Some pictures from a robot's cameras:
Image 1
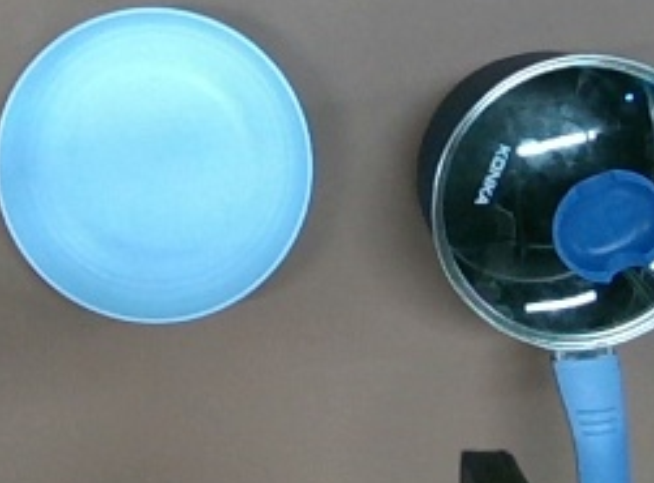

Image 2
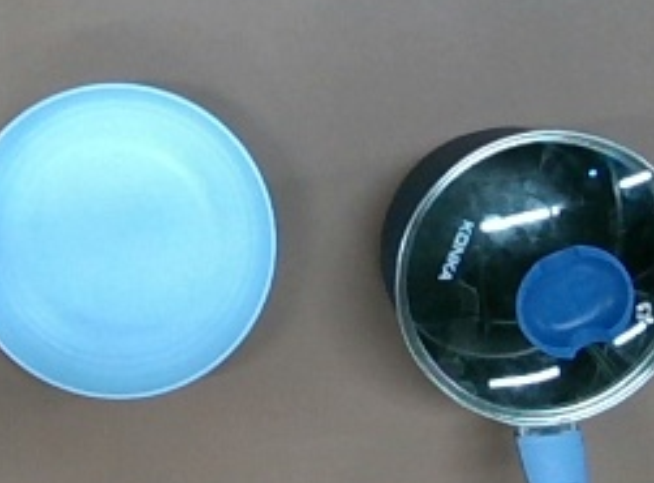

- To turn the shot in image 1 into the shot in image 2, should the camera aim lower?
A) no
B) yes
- A) no
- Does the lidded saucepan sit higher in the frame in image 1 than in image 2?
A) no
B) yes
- B) yes
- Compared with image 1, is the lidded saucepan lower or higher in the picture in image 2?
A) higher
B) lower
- B) lower
